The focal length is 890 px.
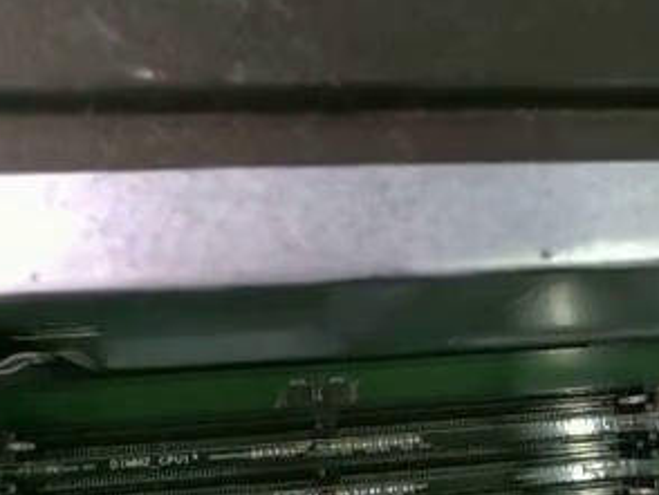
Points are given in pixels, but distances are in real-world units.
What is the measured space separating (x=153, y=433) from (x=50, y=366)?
0.025 m

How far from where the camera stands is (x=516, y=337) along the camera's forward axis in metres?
0.191

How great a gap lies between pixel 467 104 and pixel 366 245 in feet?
0.034

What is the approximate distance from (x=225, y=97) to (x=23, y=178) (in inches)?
0.45

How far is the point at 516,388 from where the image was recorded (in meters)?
0.200

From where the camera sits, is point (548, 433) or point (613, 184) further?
point (548, 433)

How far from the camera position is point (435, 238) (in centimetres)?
5.1

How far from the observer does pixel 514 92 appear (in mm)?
52

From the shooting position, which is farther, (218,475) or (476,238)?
(218,475)

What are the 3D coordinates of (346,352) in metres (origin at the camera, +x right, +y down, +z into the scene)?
(0.004, 0.022, 0.189)

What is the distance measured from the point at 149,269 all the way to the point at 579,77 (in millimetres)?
27

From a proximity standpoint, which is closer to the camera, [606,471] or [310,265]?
[310,265]

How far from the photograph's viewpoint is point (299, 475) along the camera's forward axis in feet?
0.629

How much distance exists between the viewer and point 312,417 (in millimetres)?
195

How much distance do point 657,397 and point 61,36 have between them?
6.72 inches

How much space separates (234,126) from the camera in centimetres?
5.1

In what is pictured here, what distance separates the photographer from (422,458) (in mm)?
194

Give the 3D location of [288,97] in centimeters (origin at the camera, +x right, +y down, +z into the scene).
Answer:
(-0.2, -0.8, 5.1)

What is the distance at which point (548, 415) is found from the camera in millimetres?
198

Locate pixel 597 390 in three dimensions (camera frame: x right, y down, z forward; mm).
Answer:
(62, 33, 200)
